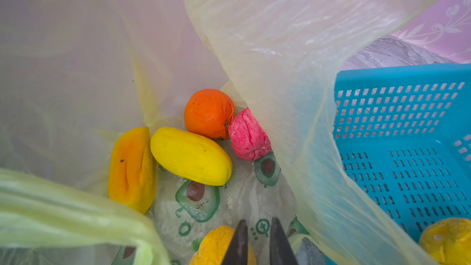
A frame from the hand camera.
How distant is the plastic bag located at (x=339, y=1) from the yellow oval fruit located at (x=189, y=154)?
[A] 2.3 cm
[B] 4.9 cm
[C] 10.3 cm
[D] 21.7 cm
[D]

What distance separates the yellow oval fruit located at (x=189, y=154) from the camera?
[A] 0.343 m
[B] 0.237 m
[B]

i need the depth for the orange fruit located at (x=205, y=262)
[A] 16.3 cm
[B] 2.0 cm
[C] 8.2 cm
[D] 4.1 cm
[A]

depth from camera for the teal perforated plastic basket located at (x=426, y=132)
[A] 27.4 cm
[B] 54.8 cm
[A]

